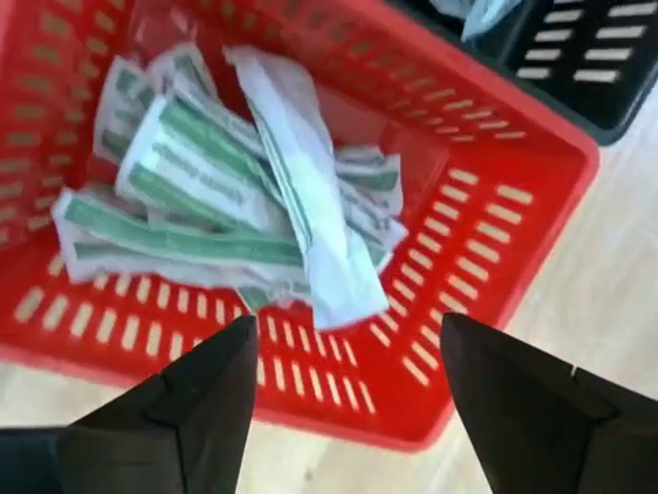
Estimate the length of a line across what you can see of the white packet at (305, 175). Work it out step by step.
Physical size ≈ 8.4 cm
Edge pixels: (266, 54), (353, 321)
Apparent size = √((353 - 266)² + (321 - 54)²) = 281 px
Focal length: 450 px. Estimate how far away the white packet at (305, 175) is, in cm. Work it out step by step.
Distance = focal length × physical size / apparent size = 450 × 8.4 / 281 = 13.5 cm
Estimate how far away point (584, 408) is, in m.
0.060
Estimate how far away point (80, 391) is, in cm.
17.5
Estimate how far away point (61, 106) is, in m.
0.120
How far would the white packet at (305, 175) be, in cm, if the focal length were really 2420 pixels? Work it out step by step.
Distance = focal length × physical size / apparent size = 2420 × 8.4 / 281 = 72.3 cm
